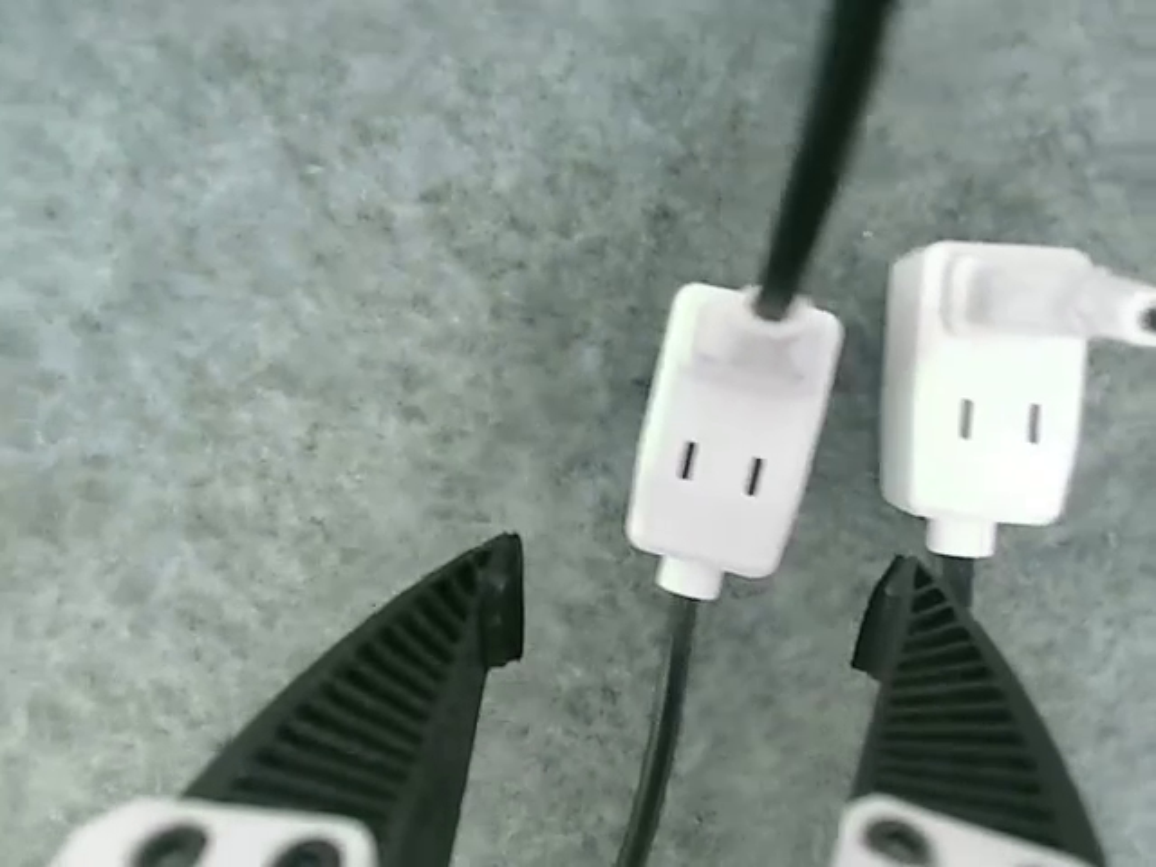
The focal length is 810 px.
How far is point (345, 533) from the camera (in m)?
0.167
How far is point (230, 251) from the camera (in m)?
0.164
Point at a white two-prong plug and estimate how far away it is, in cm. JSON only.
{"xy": [994, 324], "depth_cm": 13.3}
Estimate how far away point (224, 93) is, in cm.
16.3
